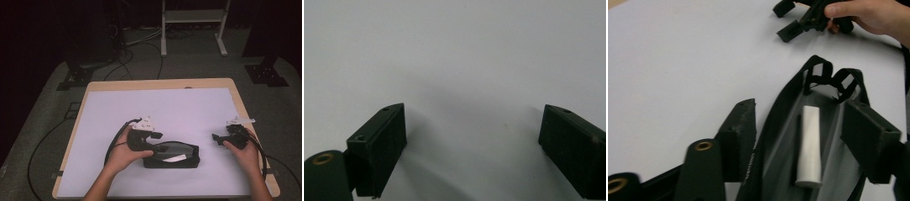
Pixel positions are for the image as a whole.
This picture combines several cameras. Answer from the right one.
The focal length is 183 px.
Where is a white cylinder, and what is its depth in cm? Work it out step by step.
Position in the image: (809, 145)
Edges: (807, 187), (815, 107)
Apparent span = sqrt((815 - 807)^2 + (187 - 107)^2) = 80 px
Real span: about 8.9 cm
Depth = focal length * real span / apparent span = 183 * 8.9 / 80 = 20.4 cm
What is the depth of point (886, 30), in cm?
30.5
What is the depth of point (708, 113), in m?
0.222
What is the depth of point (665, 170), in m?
0.180
